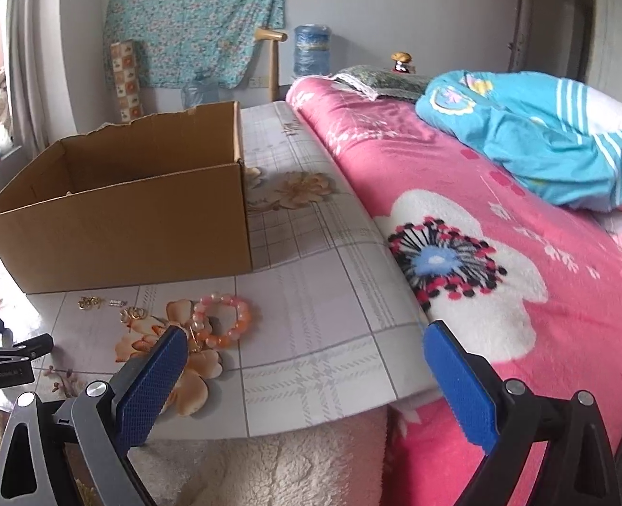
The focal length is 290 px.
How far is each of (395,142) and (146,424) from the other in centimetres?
51.9

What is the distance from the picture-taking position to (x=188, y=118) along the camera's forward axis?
0.366m

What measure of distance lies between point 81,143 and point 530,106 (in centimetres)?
88.9

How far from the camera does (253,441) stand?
0.557 ft

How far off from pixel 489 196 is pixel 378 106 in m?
0.428

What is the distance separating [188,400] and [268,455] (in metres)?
0.070

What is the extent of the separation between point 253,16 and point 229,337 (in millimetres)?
2191

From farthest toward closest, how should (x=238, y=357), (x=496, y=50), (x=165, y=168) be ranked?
1. (x=496, y=50)
2. (x=165, y=168)
3. (x=238, y=357)

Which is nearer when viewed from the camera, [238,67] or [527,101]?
[527,101]

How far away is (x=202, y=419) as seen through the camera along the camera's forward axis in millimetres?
176

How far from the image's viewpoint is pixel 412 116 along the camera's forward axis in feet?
2.138

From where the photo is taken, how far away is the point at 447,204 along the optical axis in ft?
1.069

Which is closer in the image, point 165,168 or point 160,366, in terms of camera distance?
point 160,366

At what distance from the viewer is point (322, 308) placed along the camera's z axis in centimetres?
24.1

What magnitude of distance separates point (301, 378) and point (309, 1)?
7.495 feet

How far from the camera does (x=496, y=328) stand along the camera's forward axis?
204 millimetres

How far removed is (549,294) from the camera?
0.229 m

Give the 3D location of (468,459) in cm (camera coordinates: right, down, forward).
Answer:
(11.2, 14.7, 14.8)

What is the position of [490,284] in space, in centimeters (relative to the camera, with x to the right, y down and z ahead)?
(16.4, 2.9, 23.4)

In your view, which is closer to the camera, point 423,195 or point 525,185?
point 423,195

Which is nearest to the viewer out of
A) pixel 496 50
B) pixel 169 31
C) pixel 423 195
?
pixel 423 195

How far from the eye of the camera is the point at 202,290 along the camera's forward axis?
0.263 meters

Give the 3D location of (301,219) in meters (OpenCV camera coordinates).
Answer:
(-0.011, -0.037, 0.331)
